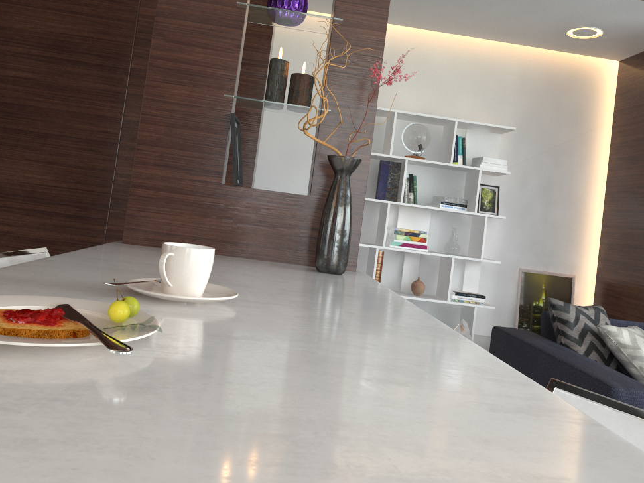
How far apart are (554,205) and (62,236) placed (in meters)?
3.90

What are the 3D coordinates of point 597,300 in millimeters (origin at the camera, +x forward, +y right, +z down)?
(4910, 2278, 479)

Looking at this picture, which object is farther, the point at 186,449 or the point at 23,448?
the point at 186,449

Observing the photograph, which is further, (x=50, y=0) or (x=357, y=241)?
(x=50, y=0)

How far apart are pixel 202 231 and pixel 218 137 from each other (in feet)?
0.96

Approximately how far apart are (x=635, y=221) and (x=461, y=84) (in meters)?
1.73

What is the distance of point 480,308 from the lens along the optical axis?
5.00m

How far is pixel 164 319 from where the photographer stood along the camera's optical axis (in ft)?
2.58

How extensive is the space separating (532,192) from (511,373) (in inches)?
180

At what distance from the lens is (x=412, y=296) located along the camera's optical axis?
462cm

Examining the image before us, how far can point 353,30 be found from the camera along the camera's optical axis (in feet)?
5.97

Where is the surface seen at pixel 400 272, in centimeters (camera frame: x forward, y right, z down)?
(492, 66, 25)

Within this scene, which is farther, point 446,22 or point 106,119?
point 446,22

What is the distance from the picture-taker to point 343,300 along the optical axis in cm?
120

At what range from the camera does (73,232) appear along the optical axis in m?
2.97

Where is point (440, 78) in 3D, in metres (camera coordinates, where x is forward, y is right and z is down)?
(4.86, 1.00, -1.38)

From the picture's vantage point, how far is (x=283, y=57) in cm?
186

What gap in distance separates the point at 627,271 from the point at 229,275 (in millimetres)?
4103

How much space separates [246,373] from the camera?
0.59 meters

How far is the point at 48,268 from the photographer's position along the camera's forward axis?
1.10 metres

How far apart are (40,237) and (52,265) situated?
2.02 metres

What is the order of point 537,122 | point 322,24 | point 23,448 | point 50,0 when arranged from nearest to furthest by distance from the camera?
point 23,448, point 322,24, point 50,0, point 537,122

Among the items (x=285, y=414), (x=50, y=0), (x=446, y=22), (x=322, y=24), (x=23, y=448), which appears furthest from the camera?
(x=446, y=22)
